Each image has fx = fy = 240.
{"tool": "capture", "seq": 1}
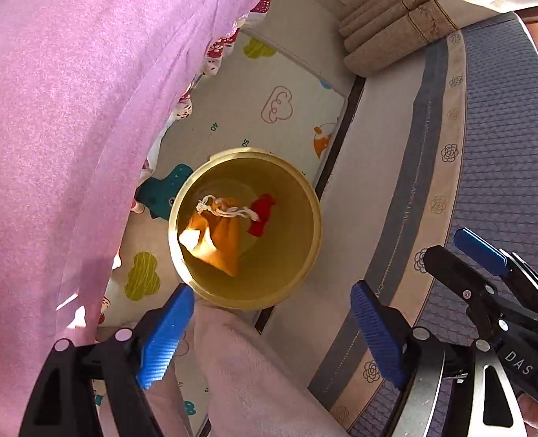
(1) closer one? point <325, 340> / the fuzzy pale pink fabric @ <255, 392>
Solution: fuzzy pale pink fabric @ <255, 392>
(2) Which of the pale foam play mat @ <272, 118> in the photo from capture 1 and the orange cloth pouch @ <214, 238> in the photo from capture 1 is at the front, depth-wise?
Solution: orange cloth pouch
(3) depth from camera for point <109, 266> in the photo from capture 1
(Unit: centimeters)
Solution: 29.6
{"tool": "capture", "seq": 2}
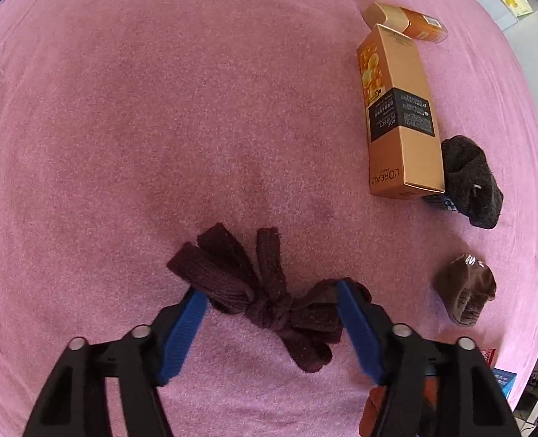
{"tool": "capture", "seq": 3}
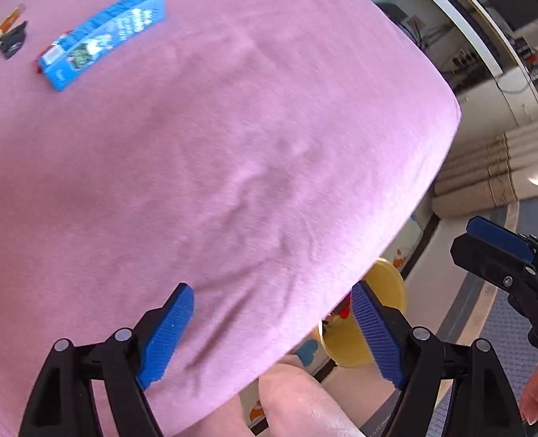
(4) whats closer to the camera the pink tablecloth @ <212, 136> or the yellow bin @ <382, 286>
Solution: pink tablecloth
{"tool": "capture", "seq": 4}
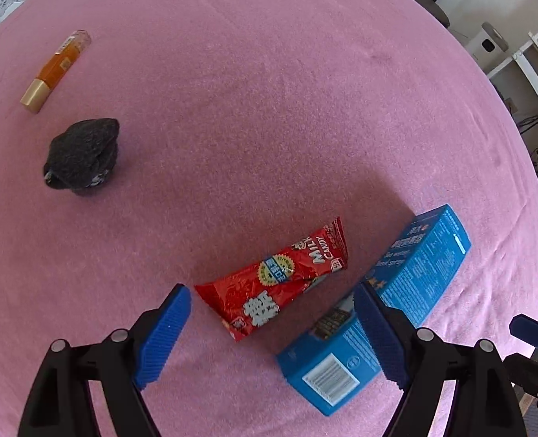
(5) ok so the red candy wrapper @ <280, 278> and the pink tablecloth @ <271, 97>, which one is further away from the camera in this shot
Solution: pink tablecloth
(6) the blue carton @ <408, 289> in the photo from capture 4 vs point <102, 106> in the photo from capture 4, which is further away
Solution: point <102, 106> in the photo from capture 4
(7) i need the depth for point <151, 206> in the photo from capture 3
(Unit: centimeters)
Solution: 20.4
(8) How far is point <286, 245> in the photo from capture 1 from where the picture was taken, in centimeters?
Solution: 55.8
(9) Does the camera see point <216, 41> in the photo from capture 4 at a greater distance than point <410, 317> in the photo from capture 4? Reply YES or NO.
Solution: YES
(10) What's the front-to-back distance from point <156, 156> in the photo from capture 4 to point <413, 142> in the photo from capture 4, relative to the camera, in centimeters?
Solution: 3.3
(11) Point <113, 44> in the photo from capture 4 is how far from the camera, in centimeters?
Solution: 19.1
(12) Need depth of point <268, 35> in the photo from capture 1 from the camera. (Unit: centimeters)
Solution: 64.8
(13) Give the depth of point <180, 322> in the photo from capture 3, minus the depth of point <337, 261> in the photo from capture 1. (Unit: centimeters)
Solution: -43.2
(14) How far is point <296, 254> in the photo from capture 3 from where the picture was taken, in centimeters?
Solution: 22.9
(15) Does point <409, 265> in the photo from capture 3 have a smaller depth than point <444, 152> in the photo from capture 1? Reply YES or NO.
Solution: NO
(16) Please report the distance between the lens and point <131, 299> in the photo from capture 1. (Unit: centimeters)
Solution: 57.5
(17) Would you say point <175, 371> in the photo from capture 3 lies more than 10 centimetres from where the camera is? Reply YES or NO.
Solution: YES
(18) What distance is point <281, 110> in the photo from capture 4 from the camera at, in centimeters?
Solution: 19.5
